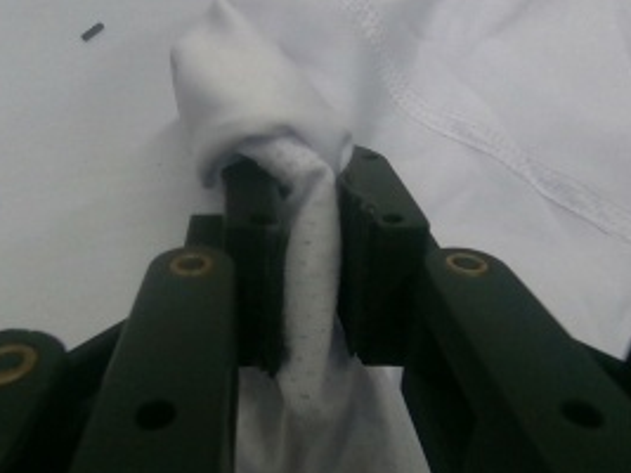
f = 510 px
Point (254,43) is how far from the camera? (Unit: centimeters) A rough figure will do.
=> 8
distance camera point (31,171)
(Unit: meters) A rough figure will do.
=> 0.10
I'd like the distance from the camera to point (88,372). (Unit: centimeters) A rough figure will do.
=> 6
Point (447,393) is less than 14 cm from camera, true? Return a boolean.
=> true
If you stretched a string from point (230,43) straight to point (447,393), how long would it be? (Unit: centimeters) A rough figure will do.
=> 6
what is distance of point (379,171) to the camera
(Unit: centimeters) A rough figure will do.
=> 9
